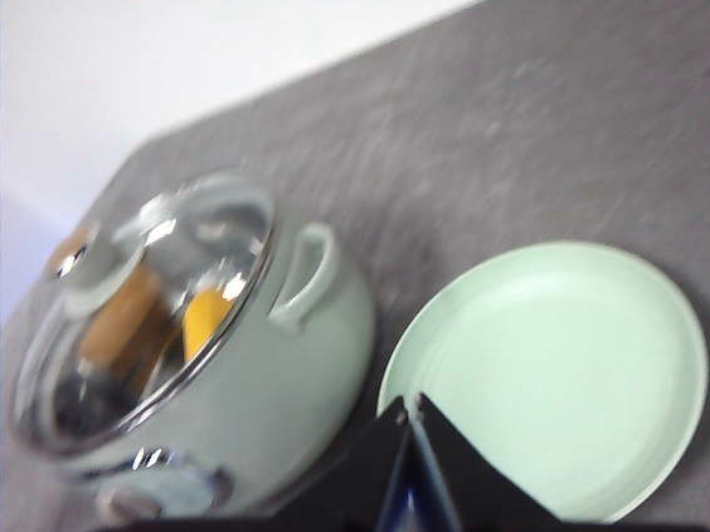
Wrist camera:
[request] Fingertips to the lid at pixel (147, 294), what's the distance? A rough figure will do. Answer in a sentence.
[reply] The gap is 43 cm.
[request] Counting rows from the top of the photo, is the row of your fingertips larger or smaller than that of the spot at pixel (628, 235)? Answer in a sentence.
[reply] The row number is larger for the fingertips.
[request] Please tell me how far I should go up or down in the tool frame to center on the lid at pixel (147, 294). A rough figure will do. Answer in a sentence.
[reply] For the arm to point straight at the lid at pixel (147, 294), its up/down shift in the gripper's frame is 10 cm down.
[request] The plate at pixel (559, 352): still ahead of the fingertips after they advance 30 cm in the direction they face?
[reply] No.
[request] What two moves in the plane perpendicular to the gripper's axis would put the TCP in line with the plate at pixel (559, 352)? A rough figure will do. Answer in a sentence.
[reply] It's 9 cm to the right and 9 cm down.
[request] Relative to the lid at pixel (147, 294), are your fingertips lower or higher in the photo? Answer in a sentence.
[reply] The fingertips are lower in the photo.
